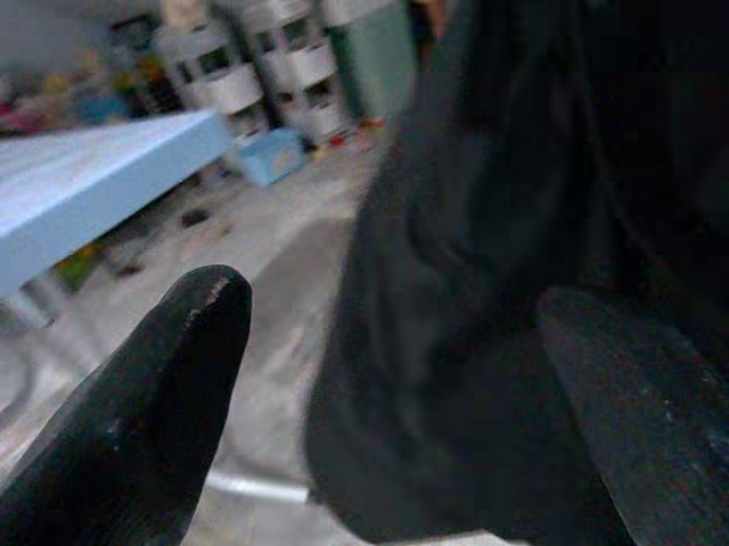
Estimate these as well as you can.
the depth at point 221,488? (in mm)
928 mm
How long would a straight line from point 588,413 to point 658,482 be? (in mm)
18 mm
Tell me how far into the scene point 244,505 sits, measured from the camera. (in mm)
893 mm
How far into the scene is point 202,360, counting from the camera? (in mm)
75 mm
